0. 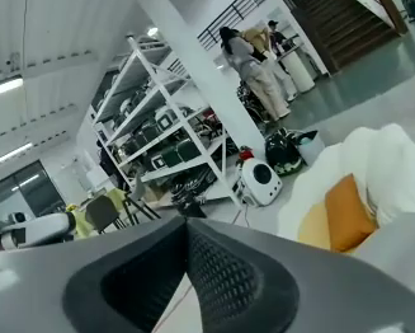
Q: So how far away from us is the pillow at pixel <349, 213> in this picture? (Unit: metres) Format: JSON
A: {"answer_m": 0.70}
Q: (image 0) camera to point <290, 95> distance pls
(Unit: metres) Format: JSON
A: {"answer_m": 2.92}
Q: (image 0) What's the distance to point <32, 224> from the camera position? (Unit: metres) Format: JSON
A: {"answer_m": 0.19}
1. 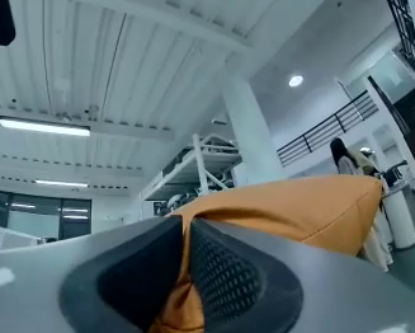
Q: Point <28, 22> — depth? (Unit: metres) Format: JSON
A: {"answer_m": 0.95}
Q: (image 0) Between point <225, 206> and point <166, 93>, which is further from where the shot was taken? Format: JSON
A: {"answer": "point <225, 206>"}
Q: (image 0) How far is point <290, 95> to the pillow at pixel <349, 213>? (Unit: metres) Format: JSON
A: {"answer_m": 2.71}
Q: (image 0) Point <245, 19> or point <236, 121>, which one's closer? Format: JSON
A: {"answer": "point <236, 121>"}
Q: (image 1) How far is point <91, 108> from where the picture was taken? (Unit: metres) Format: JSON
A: {"answer_m": 2.22}
